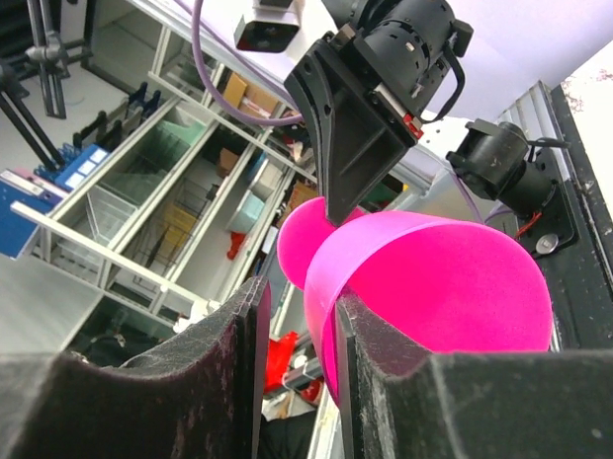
Input: depth from camera for point <351, 157>
A) 39.8 cm B) 56.5 cm C) 28.1 cm
Output: C
Input: What's the distance from my viewpoint to point <253, 266>?
A) 134.3 cm B) 239.0 cm
Output: B
Input: What is the Euclidean distance between point <89, 162> and point <351, 157>?
A) 430.0 cm B) 234.3 cm
Output: B
